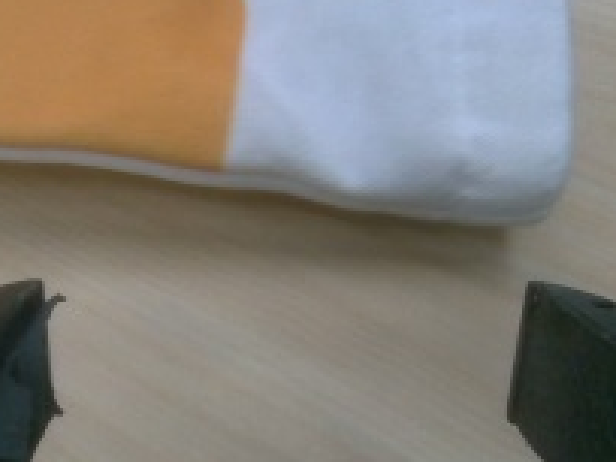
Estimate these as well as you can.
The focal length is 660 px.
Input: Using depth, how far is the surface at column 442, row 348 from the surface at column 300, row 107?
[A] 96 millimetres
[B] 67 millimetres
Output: B
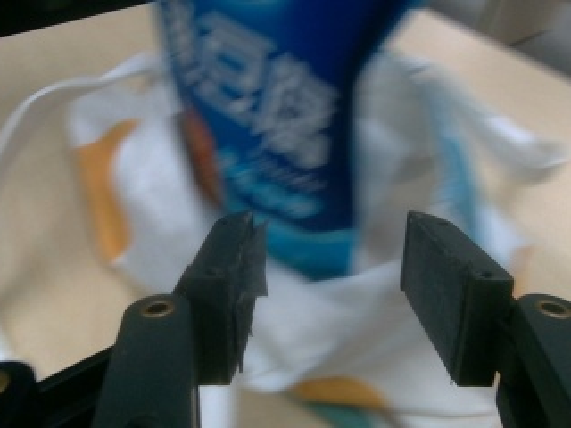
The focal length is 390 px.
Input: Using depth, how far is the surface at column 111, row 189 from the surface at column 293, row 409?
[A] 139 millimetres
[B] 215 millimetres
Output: B
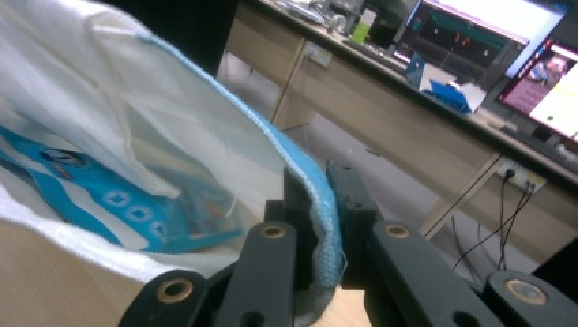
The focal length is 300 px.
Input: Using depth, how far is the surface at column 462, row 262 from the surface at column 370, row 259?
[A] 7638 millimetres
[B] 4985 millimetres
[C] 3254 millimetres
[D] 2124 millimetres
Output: D
